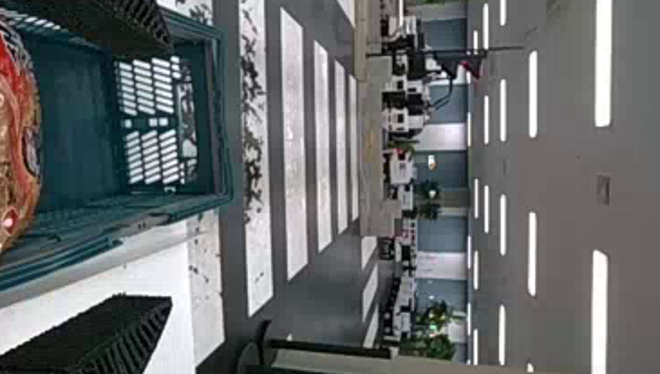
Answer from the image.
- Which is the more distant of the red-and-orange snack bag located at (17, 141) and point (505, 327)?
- Point (505, 327).
